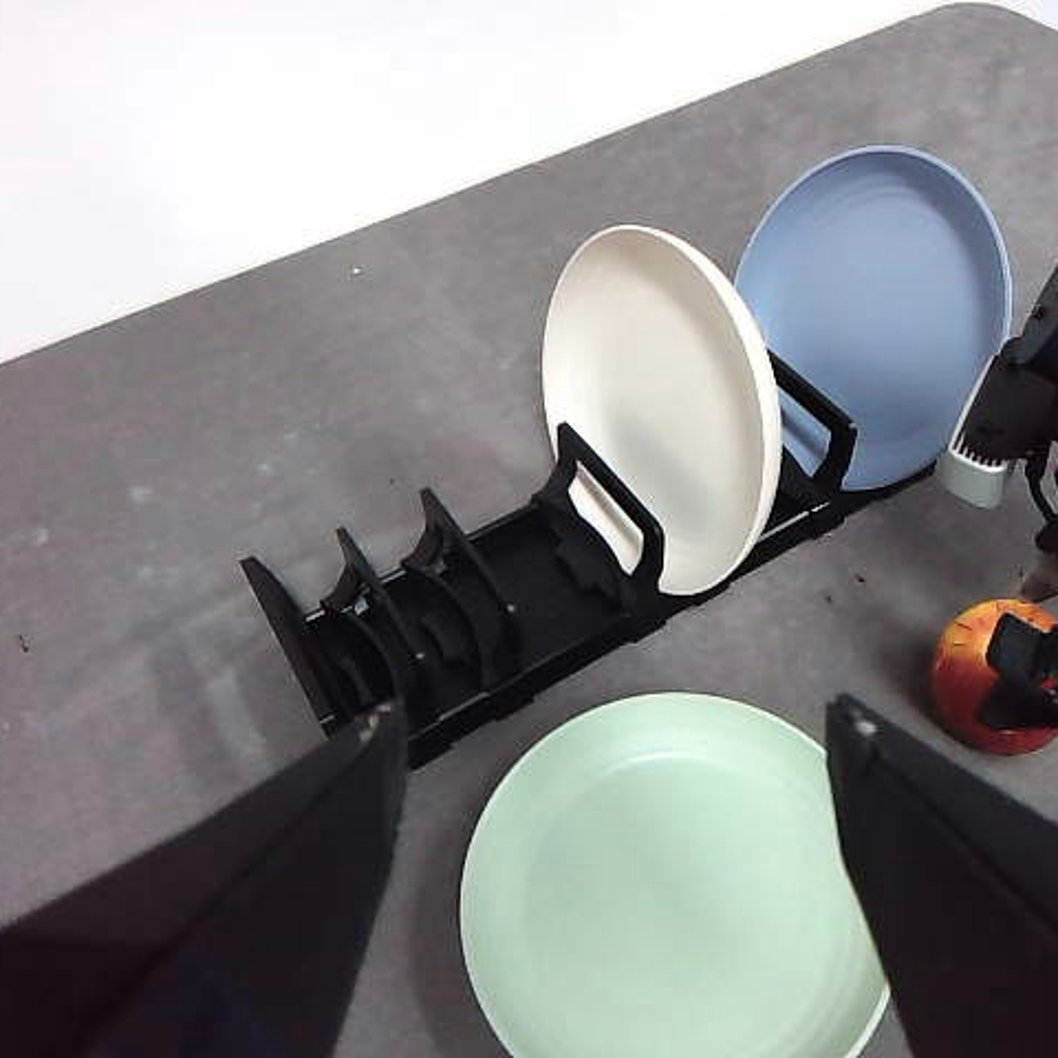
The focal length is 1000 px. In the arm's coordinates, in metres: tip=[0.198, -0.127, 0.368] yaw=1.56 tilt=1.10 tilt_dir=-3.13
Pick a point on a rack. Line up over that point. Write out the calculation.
Rack: at (472, 640)
Where the gripper would land: below the image
Error right in the image ~ -0.098 m
Error up in the image ~ 0.262 m
Image right, in the arm's axes = (cos(yaw), sin(yaw)) = (cos(1.56), sin(1.56)) = (0.011, 1.000)
Image up, in the arm's axes = (-sin(yaw), cos(yaw)) = (-1.000, 0.011)
Move = error right * image right + error up * image up = -0.098 * (0.011, 1.000) + 0.262 * (-1.000, 0.011) = (-0.263, -0.095) m
Target = tip + move = (0.198, -0.127) + (-0.263, -0.095) = (-0.065, -0.222) m
Length of the move = sqrt((-0.263)**2 + (-0.095)**2) = 0.280 m
Already lined up (within 0.02 m)? 0.280 >= 0.02, so no
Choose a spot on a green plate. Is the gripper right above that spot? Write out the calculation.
Green plate: at (668, 884)
Where the gripper would land: below the image
Error right in the image ~ 0.006 m
Error up in the image ~ 0.131 m
Image right, in the arm's axes = (cos(yaw), sin(yaw)) = (cos(1.56), sin(1.56)) = (0.011, 1.000)
Image up, in the arm's axes = (-sin(yaw), cos(yaw)) = (-1.000, 0.011)
Move = error right * image right + error up * image up = 0.006 * (0.011, 1.000) + 0.131 * (-1.000, 0.011) = (-0.131, 0.007) m
Target = tip + move = (0.198, -0.127) + (-0.131, 0.007) = (0.067, -0.120) m
Length of the move = sqrt((-0.131)**2 + 0.007**2) = 0.131 m
Lined up (within 0.02 m)? 0.131 >= 0.02, so no
